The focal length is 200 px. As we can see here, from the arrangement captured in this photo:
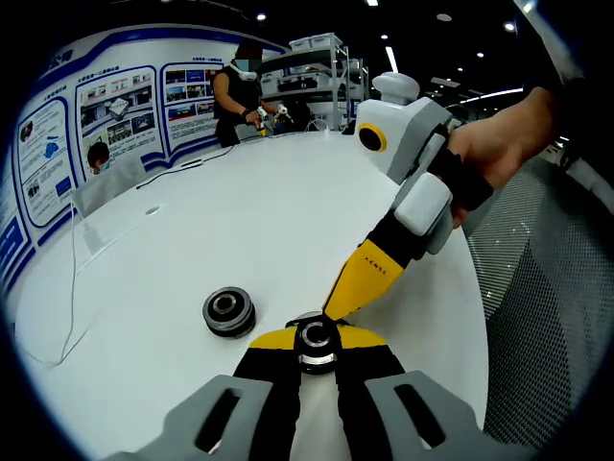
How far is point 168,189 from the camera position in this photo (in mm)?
499

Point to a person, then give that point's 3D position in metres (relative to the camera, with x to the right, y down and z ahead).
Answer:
(241, 91), at (-0.523, -1.052, 1.147)

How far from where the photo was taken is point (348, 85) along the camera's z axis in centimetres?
231.0

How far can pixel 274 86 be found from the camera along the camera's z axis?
2.111 meters

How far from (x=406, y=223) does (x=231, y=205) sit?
0.321m

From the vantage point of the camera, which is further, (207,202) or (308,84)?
(308,84)

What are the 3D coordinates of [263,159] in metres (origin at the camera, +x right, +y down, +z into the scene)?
(-0.171, -0.261, 0.654)

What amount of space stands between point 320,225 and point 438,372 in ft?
0.716

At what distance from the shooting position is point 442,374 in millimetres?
96

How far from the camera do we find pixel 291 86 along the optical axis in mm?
2031

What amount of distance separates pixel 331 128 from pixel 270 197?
2.256m

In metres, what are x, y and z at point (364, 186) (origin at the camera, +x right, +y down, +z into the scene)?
(0.102, -0.096, 0.385)

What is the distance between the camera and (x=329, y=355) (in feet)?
0.346

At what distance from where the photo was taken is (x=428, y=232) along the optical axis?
95 millimetres

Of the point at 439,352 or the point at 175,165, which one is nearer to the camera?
the point at 439,352

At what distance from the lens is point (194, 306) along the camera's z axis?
160 millimetres

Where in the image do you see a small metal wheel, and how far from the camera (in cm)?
(317,344), 10.8 cm

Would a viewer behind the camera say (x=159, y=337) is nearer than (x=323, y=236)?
Yes

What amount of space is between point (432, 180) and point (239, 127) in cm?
153.0
